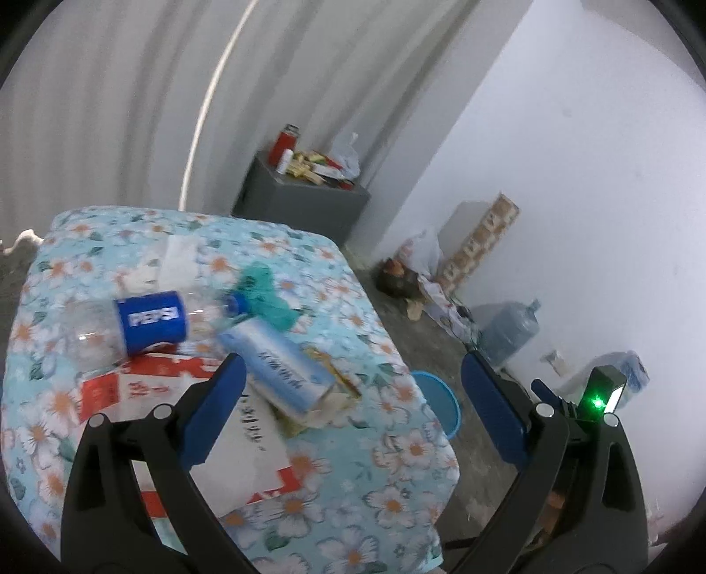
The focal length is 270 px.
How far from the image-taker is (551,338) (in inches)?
51.44

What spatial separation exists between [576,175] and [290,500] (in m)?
1.833

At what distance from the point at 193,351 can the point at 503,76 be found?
1636 millimetres

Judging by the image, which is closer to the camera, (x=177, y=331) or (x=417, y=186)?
(x=177, y=331)

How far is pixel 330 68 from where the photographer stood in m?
0.964

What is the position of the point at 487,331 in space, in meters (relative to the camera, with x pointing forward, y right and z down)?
(1.466, 0.793, 0.299)

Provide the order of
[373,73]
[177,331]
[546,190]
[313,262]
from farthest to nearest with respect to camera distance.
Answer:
[546,190], [373,73], [313,262], [177,331]

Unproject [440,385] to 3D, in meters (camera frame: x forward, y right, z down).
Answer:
(0.848, 0.291, 0.356)

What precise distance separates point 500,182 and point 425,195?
0.564 meters

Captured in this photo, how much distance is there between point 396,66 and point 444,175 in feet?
2.182

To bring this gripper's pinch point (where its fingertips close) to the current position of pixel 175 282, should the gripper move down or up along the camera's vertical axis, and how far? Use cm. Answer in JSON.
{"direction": "up", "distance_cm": 3.3}

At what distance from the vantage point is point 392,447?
309 millimetres

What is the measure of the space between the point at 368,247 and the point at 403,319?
454 millimetres

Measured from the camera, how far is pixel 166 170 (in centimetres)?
80.9

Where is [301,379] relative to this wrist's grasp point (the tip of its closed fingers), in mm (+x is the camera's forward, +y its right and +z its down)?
(146, -57, 71)

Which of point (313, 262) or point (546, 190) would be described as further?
point (546, 190)

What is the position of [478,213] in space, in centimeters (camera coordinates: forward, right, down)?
(159.9, 80.3, -43.7)

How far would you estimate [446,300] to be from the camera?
154.1 cm

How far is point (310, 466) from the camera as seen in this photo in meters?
0.241

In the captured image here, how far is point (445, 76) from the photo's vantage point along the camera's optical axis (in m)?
1.054

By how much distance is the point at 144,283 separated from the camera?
283 mm

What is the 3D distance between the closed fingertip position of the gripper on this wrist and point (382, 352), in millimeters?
329

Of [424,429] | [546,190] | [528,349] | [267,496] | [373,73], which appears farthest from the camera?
[528,349]

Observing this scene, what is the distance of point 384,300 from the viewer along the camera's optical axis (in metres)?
1.439

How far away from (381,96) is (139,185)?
4.083 feet

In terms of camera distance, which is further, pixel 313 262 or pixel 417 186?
pixel 417 186

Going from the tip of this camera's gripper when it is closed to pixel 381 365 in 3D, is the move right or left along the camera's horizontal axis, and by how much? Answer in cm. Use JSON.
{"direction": "right", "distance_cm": 4.2}
